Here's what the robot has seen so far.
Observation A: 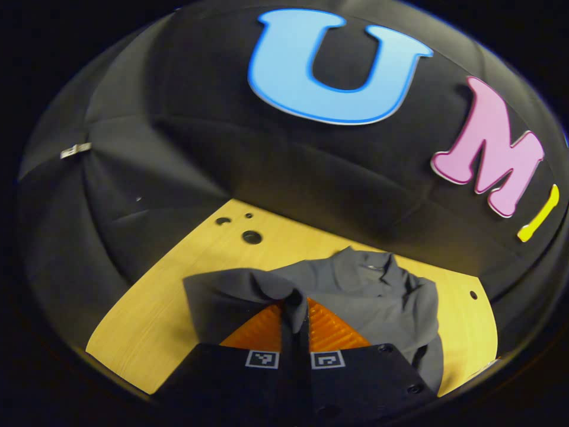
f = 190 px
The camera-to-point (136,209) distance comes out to 447 mm.
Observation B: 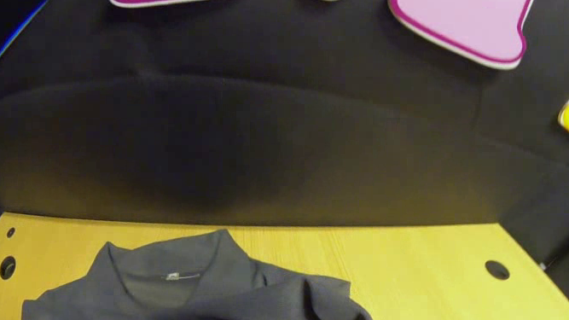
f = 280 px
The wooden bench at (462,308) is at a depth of 251 mm.
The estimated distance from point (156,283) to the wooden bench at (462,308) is 384 mm.
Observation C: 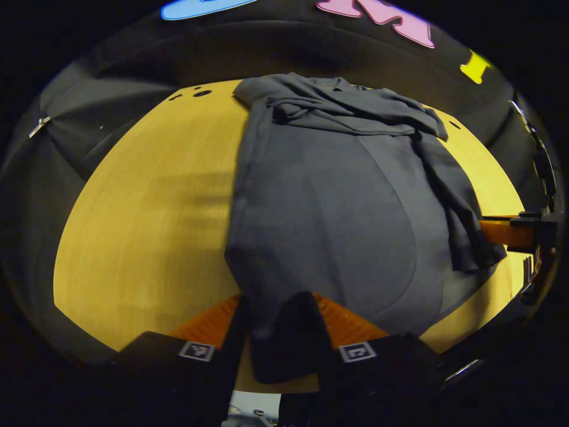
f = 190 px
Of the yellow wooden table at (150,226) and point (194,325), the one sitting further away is the yellow wooden table at (150,226).
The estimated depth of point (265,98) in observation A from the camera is 287 mm.
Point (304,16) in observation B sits 180 mm from the camera.
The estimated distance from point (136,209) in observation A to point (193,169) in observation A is 236 mm.
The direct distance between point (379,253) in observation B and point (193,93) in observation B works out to 329 mm.
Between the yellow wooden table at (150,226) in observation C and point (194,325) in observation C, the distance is 128 mm.
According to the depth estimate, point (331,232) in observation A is 513 mm from the camera.
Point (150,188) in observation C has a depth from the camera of 182 mm.
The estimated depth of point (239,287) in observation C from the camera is 126 mm.
